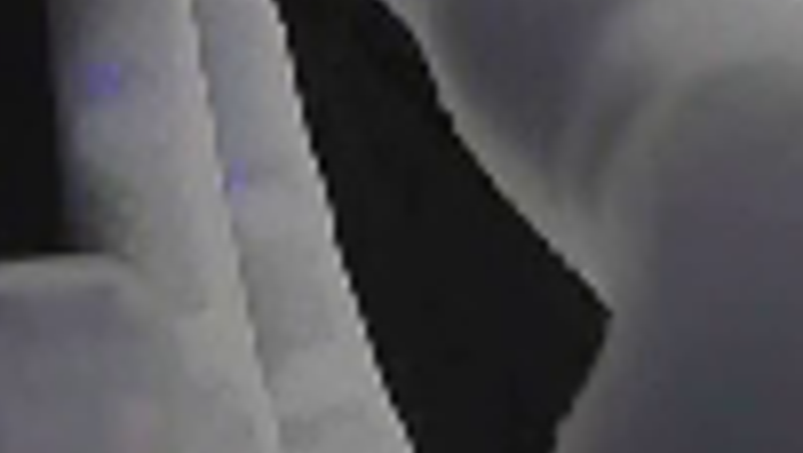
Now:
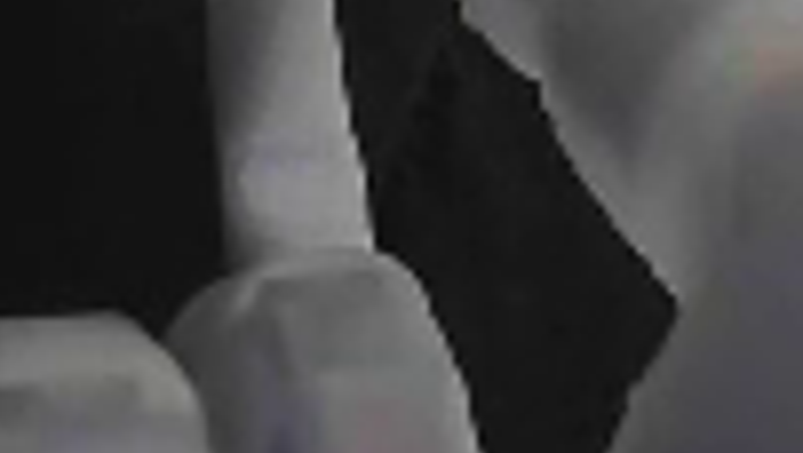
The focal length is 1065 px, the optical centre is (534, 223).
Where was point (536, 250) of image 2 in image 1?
[402, 283]
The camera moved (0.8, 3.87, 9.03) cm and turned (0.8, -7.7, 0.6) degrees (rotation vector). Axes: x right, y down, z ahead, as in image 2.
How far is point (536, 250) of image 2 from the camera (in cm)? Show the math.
Match in image 1: (402, 283)
Lens distortion: too large to triangulate
Depth by eye ~ 85.4 cm
